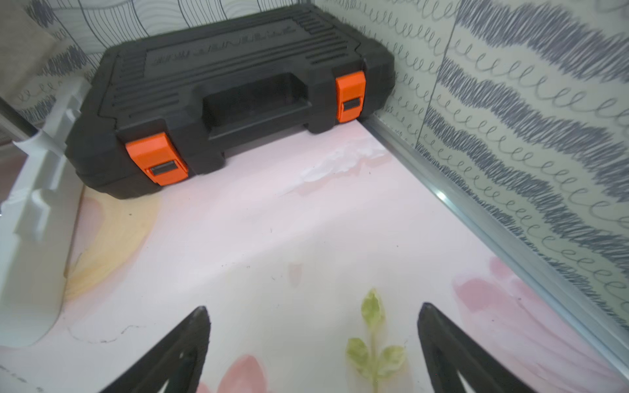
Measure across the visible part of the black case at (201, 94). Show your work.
Real span: about 34.5 cm
Opposite edges: (66, 143), (365, 37)
Span in the image = sqrt((365 - 66)^2 + (143 - 37)^2) = 317 px
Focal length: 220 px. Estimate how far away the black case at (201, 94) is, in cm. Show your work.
Distance from the camera = focal length * real span / span in the image = 220 * 34.5 / 317 = 23.9 cm
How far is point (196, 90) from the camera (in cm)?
24.2
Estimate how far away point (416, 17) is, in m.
0.250
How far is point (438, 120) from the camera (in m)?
0.274
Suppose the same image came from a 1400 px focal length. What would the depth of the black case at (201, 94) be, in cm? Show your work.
Distance from the camera = focal length * real span / span in the image = 1400 * 34.5 / 317 = 152.4 cm
